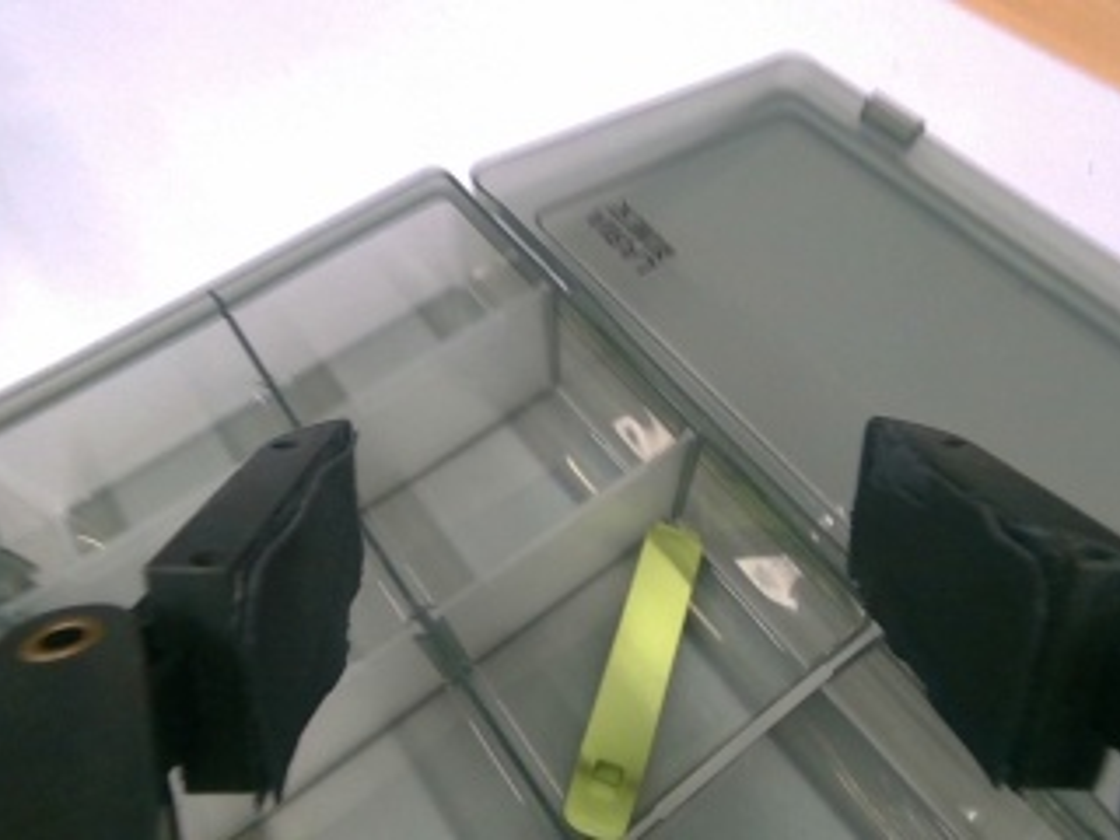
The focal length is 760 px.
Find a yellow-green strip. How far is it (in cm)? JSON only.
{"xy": [638, 677], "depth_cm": 15.6}
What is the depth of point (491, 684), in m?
0.17
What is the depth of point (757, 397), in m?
0.19
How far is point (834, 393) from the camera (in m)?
0.20
